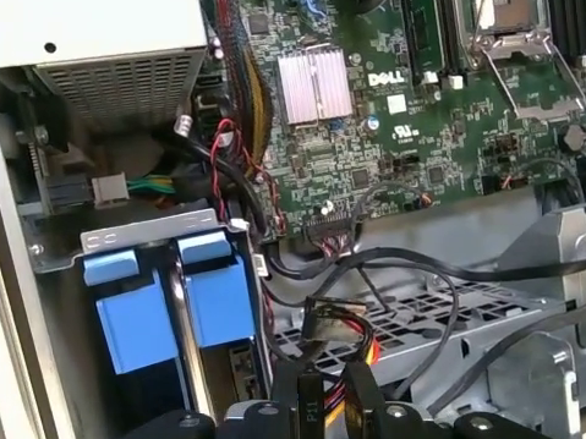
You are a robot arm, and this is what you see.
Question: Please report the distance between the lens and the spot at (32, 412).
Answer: 11.8 inches.

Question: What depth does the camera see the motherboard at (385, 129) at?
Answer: 13.1 inches.

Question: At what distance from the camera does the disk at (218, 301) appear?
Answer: 6.6 inches.

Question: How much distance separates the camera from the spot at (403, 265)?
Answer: 13.8 inches.

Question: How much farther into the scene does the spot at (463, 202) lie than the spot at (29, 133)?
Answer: 8.0 inches.

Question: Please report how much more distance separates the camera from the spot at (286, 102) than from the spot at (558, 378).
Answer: 3.7 inches.

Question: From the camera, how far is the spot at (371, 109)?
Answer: 12.9 inches.

